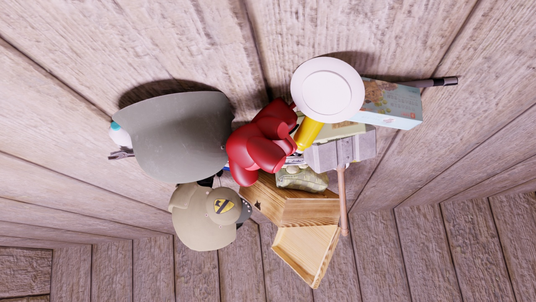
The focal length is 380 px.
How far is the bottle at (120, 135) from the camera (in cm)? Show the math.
Opposite edges: (109, 127), (132, 147)
Physical span parallel to the image plane ≈ 6.8 cm
Span in pixels = √((132 - 109)² + (147 - 127)²) = 30 px
Depth = focal length · physical span / span in pixels = 380 · 6.8 / 30 = 86.1 cm
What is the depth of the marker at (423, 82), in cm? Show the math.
Opposite edges: (398, 83), (458, 78)
Physical span parallel to the image plane ≈ 12.4 cm
Span in pixels = √((458 - 398)² + (83 - 78)²) = 60 px
Depth = focal length · physical span / span in pixels = 380 · 12.4 / 60 = 78.5 cm
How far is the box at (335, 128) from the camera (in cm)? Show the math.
Opposite edges: (296, 120), (365, 133)
Physical span parallel to the image plane ≈ 15.9 cm
Span in pixels = √((365 - 296)² + (133 - 120)²) = 70 px
Depth = focal length · physical span / span in pixels = 380 · 15.9 / 70 = 86.3 cm
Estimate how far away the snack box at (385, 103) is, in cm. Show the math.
Opposite edges: (360, 109), (422, 120)
Physical span parallel to the image plane ≈ 12.6 cm
Span in pixels = √((422 - 360)² + (120 - 109)²) = 63 px
Depth = focal length · physical span / span in pixels = 380 · 12.6 / 63 = 76.0 cm
